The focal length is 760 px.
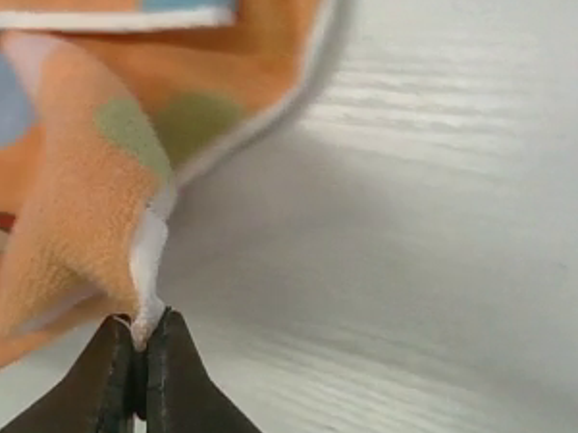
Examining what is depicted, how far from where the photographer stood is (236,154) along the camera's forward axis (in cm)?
27.1

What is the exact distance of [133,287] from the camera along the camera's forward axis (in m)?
0.142

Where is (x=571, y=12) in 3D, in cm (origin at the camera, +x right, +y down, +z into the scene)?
(7.9, -5.8, 22.9)

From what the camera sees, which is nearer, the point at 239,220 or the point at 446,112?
the point at 446,112

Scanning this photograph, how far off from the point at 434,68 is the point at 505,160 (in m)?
0.036

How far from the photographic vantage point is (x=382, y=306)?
0.818 ft

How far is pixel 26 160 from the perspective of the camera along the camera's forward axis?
0.889ft

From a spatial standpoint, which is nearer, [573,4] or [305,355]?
[573,4]

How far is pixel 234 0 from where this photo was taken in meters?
0.248

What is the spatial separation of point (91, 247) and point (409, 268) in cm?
11.9

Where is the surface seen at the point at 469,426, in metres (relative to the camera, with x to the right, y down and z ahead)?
(0.054, 0.064, 0.239)

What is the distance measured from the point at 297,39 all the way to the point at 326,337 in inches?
3.90

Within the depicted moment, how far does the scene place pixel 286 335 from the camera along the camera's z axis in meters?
0.262

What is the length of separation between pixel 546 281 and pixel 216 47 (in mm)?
127

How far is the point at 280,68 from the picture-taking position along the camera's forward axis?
0.257m

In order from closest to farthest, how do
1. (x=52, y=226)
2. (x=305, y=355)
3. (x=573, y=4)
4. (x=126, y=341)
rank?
(x=126, y=341) < (x=52, y=226) < (x=573, y=4) < (x=305, y=355)

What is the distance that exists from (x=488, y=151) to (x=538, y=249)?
0.105 feet

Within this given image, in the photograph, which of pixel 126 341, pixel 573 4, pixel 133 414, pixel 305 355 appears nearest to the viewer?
pixel 133 414

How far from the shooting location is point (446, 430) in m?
0.241

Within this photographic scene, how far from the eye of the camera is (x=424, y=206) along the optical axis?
0.803 feet

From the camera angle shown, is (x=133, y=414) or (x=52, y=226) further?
(x=52, y=226)

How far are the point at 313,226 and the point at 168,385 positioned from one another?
0.161 m

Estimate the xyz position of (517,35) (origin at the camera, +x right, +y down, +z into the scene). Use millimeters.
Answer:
(66, -53, 235)
